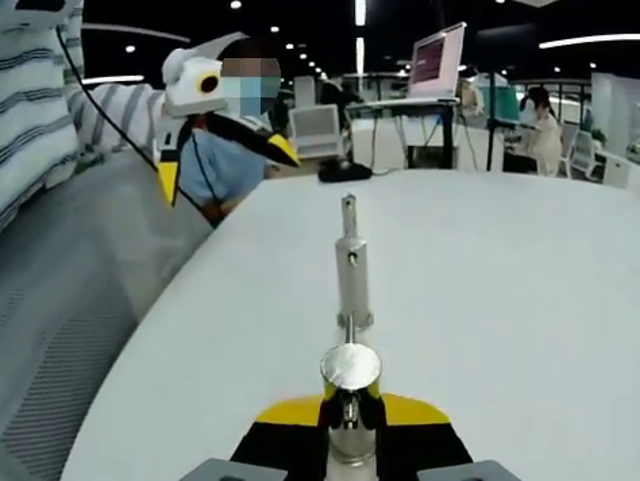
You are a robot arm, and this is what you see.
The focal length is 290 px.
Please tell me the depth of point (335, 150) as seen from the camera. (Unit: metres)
2.708 m

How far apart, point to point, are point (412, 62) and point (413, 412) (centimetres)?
111.6 cm

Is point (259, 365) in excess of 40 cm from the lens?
no

